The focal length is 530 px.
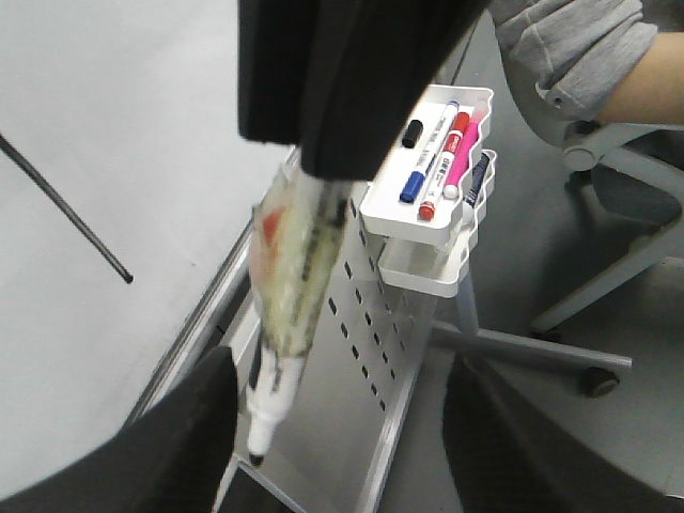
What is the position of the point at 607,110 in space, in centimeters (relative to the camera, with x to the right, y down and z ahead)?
(26.9, -12.7, 54.0)

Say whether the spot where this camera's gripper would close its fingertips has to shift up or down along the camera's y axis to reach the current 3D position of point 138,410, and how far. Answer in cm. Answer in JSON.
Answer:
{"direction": "down", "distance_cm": 5.2}

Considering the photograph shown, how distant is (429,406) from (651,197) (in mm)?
558

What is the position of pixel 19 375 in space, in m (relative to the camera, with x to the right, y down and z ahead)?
(-0.122, 0.053, 0.201)

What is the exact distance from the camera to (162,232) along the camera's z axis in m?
0.26

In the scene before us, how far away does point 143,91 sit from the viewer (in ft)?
0.78

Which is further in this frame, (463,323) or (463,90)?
(463,323)

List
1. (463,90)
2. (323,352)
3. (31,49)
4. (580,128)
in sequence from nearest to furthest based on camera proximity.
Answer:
(31,49), (323,352), (463,90), (580,128)

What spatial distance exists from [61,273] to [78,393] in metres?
0.05

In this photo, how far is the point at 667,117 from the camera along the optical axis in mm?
521

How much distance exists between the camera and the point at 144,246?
0.818 ft

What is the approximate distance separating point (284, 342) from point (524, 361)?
41.06 inches

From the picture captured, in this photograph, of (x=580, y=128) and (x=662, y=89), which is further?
(x=580, y=128)

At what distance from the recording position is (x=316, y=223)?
0.12 meters

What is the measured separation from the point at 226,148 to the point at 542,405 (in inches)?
36.34

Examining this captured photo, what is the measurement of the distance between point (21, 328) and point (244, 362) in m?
0.15

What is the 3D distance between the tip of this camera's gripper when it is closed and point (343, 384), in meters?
0.40

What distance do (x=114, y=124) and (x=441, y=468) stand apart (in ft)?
3.00

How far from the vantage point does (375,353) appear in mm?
575

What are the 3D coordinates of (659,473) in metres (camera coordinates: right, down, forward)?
(0.530, 0.399, 0.887)

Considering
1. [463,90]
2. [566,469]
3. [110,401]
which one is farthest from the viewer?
[463,90]

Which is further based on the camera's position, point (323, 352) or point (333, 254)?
point (323, 352)

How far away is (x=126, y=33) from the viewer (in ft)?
0.74

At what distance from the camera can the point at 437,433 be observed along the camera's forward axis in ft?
3.29

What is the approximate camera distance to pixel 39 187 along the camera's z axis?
0.20m

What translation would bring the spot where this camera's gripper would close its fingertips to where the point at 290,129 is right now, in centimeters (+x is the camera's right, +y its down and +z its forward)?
(-1.2, -5.7, 0.4)

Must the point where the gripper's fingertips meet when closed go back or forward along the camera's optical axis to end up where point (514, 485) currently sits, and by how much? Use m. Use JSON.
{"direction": "back", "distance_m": 0.038}
